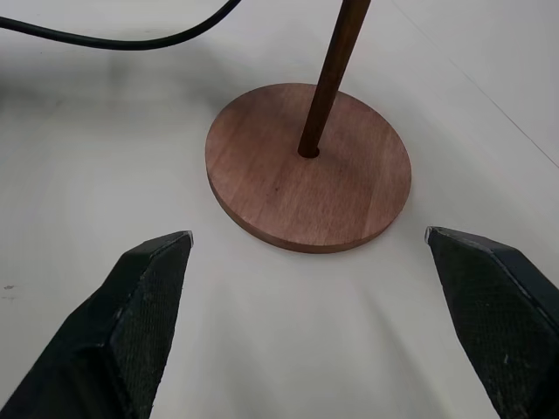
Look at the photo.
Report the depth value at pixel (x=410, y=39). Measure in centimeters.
34.7 centimeters.
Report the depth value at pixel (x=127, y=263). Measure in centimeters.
7.3 centimeters.
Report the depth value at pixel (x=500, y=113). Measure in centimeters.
30.7 centimeters.
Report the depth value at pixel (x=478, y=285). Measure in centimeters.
7.7 centimeters.
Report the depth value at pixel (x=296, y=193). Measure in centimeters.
21.7 centimeters.
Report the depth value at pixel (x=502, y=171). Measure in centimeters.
27.0 centimeters.
